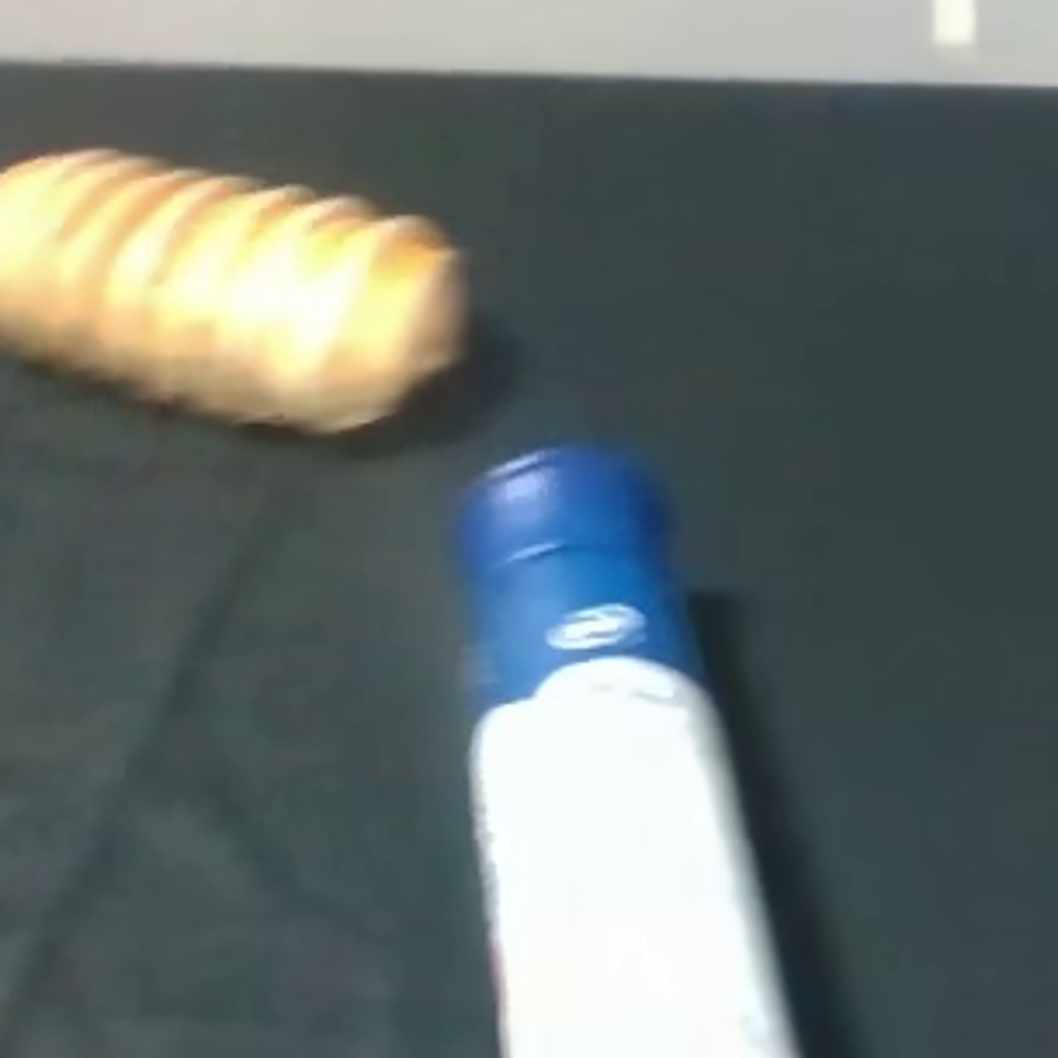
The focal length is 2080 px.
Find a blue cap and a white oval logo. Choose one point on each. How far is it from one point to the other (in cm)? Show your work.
Blue cap: at (542, 504), depth ≈ 44.3 cm
White oval logo: at (605, 626), depth ≈ 42.1 cm
Gap across the image ≈ 3.1 cm
Depth gap = 44.3 − 42.1 = 2.2 cm
Total distance = √(gap across the image² + depth gap²) = √(3.1² + 2.2²) = 3.8 cm
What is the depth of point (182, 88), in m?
0.672
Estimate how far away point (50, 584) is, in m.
0.518
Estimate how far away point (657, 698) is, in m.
0.410
